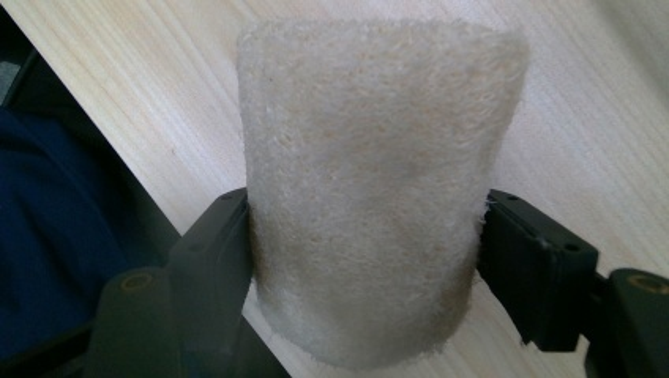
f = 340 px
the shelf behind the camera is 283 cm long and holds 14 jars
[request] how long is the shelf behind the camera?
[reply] 283 cm
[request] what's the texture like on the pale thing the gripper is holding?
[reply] rough and fibrous
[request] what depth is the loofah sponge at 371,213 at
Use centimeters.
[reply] 6.8 centimetres
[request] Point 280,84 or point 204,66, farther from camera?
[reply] point 204,66
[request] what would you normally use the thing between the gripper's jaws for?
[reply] scrubbing or washing
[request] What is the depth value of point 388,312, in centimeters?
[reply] 7.7 centimetres
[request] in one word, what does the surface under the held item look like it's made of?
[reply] wood
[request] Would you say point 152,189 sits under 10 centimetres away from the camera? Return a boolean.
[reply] false
